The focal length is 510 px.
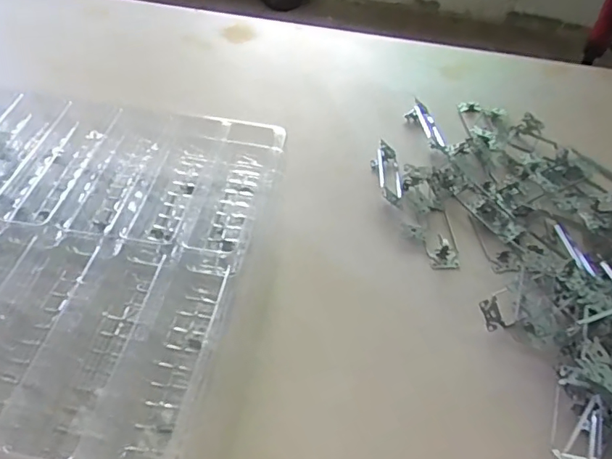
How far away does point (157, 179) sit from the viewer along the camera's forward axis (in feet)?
1.61

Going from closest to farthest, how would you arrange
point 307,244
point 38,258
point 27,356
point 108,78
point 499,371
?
point 27,356 < point 38,258 < point 499,371 < point 307,244 < point 108,78

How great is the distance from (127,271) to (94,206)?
8.2cm

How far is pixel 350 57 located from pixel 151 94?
33.0 cm

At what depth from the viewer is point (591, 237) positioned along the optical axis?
1.995 ft

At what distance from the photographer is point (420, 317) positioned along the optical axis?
0.53 metres

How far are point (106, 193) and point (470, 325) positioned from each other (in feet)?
1.24

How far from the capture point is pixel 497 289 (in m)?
0.54

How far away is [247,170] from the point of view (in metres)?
0.51

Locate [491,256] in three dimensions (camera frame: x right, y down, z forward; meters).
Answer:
(0.215, 0.031, 0.593)

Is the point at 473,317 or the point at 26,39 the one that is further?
the point at 26,39

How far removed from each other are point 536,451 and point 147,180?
42.4 centimetres

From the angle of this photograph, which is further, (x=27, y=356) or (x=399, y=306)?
(x=399, y=306)

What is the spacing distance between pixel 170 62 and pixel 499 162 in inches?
20.85

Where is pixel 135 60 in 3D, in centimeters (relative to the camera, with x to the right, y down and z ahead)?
(-27.0, -26.8, 81.3)

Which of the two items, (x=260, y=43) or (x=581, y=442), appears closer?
(x=581, y=442)

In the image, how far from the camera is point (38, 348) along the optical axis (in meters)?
0.37

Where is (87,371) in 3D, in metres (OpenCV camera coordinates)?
(-0.156, 0.101, 0.365)

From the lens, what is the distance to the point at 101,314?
0.39 meters

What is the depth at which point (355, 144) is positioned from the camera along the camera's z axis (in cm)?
73.4

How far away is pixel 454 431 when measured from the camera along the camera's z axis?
451mm

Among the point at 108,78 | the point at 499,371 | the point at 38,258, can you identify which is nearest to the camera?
the point at 38,258

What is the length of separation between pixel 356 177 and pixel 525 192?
218mm
